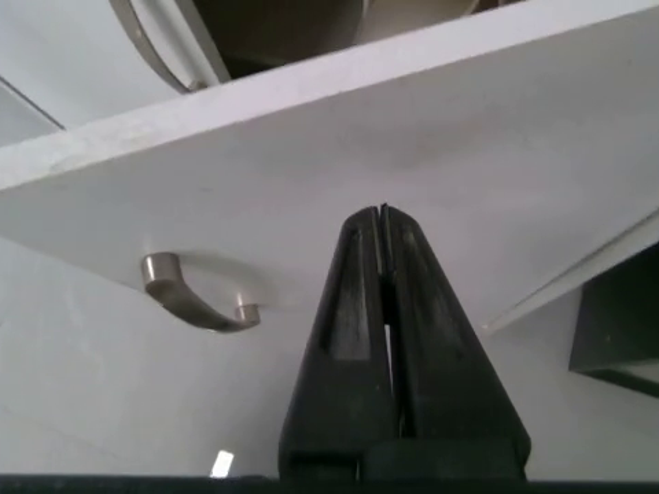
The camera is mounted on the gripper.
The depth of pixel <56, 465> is 0.913 metres.
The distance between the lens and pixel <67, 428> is 0.939 metres.
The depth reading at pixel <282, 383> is 0.898 metres.
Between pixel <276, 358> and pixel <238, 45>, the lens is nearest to pixel <238, 45>.
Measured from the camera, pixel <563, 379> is 0.806 metres away.
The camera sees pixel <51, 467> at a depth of 0.908 metres.
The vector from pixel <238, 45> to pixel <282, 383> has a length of 0.669 metres.
